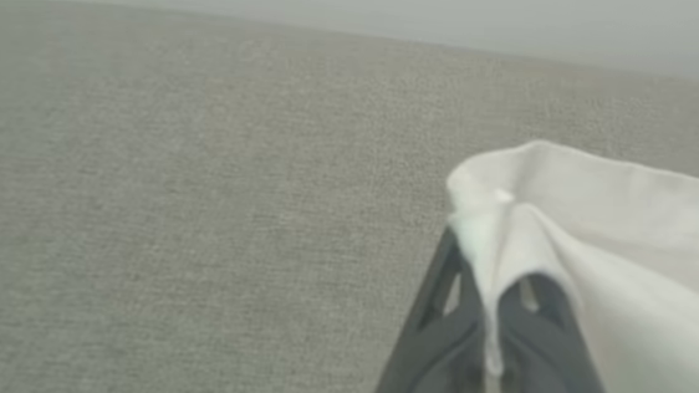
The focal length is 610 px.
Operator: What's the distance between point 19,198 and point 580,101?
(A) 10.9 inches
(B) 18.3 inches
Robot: A
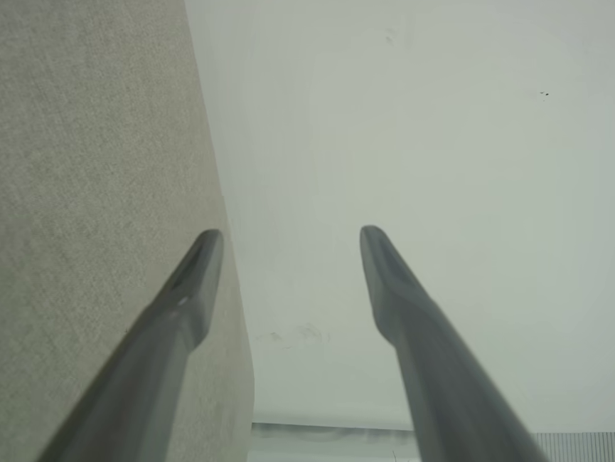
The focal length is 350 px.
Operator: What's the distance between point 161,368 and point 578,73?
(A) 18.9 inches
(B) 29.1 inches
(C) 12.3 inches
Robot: B
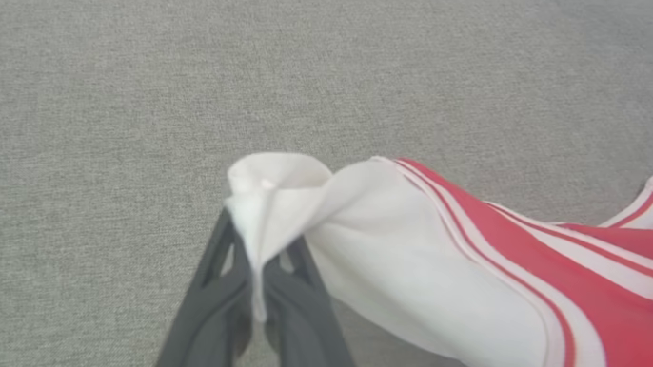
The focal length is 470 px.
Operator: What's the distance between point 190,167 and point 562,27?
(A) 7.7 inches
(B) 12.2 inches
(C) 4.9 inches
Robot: B
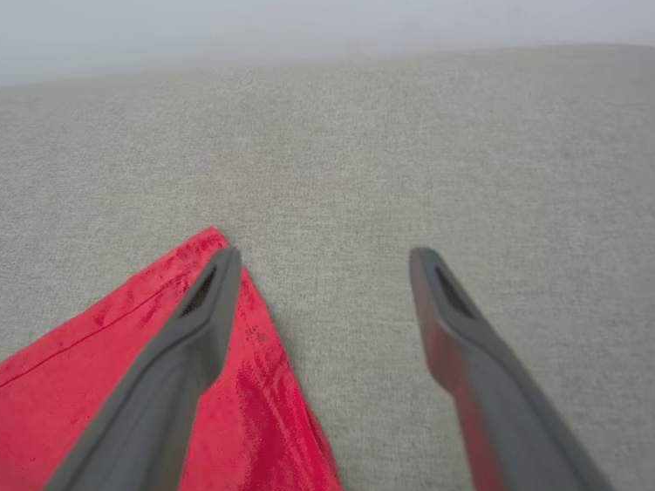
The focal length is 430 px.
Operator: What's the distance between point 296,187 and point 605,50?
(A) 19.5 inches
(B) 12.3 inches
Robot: B
